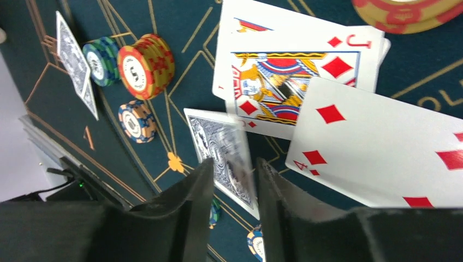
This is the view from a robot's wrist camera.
### Check whether the face-up card located at column 377, row 147 sits less than 0.2 m away from the jaw tips. Write 1 for yes and 0 for no.
1

